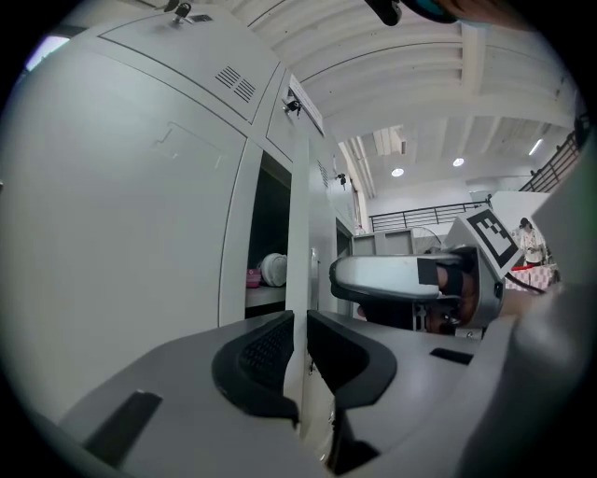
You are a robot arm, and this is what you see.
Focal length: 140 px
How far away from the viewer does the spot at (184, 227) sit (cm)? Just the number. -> 9.7
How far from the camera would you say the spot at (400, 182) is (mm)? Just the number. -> 4818
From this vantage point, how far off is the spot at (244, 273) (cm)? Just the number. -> 14.0
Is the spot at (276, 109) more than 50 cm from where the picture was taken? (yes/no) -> no
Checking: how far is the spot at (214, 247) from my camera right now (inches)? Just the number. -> 4.6
